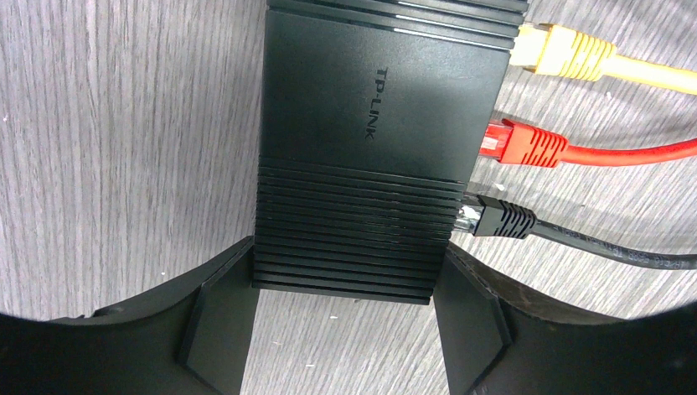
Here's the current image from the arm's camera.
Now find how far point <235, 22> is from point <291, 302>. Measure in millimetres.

116 millimetres

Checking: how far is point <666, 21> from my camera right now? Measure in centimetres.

12.0 centimetres

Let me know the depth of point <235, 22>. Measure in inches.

4.5 inches

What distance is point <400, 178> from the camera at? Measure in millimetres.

110 millimetres

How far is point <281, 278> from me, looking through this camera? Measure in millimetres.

124 millimetres

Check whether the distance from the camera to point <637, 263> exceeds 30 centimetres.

no

